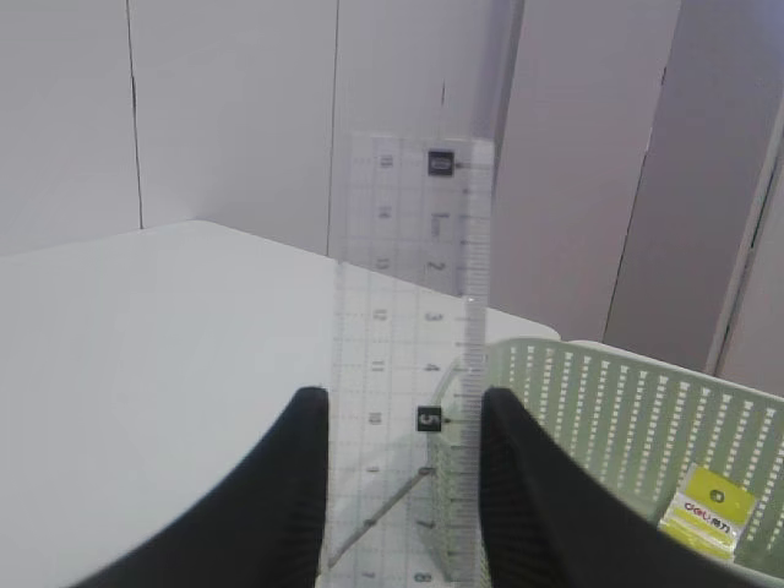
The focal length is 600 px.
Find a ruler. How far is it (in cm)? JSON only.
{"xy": [412, 281], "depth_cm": 11.6}
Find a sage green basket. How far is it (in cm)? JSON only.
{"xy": [632, 417], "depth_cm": 37.9}
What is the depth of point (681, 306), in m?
1.61
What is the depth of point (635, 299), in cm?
171.3
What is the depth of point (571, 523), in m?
0.07
